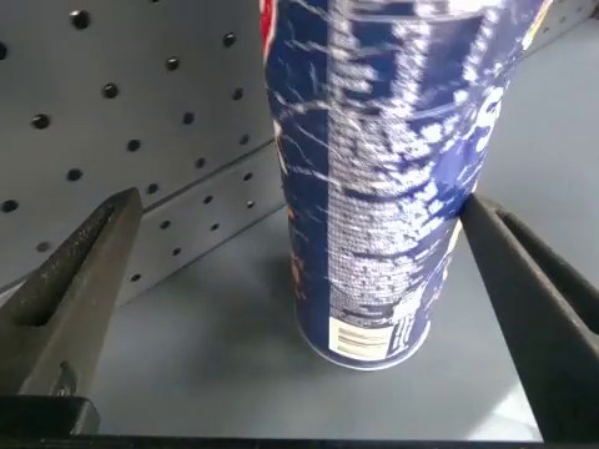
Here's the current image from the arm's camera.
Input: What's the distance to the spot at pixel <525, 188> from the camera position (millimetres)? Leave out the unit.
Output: 275
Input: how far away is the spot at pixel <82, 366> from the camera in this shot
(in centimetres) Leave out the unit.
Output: 8.3
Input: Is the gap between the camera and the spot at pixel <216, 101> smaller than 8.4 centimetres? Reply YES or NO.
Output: NO
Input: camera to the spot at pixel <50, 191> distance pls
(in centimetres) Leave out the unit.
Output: 13.7
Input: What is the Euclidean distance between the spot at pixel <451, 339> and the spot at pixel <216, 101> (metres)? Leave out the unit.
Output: 0.156
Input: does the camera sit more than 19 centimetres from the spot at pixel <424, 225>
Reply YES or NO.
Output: NO
